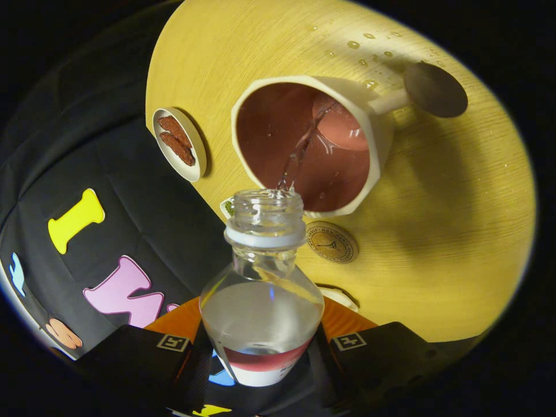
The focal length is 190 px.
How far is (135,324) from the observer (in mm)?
397

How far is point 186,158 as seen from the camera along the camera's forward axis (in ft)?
1.333

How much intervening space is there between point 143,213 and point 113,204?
0.144 m

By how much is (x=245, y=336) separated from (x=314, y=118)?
0.198m

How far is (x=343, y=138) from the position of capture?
16.2cm

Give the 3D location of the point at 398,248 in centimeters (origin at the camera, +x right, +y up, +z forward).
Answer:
(16.5, -6.0, 21.6)

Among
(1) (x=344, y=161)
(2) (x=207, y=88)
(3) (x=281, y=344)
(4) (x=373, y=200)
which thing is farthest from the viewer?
(2) (x=207, y=88)

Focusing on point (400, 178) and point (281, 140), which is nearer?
point (281, 140)

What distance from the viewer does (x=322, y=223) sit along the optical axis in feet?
0.924

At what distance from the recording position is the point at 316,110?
155 mm

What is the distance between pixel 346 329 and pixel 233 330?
59 mm

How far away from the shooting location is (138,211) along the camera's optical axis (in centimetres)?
54.2

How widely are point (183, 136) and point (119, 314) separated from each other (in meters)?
0.707

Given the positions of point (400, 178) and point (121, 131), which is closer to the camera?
point (400, 178)

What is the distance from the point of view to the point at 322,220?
283 mm

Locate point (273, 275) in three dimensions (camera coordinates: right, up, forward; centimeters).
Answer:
(-0.2, -3.6, 8.3)

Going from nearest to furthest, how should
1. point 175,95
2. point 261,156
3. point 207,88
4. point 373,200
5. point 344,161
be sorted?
1. point 261,156
2. point 344,161
3. point 373,200
4. point 207,88
5. point 175,95

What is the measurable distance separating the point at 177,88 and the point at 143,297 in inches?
27.81

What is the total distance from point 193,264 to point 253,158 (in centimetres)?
58.2

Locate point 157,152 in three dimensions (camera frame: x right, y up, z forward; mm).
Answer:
(-489, 273, 636)

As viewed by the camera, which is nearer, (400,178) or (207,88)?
(400,178)

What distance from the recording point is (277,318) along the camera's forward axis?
0.236 ft

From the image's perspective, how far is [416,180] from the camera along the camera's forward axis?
0.151 m
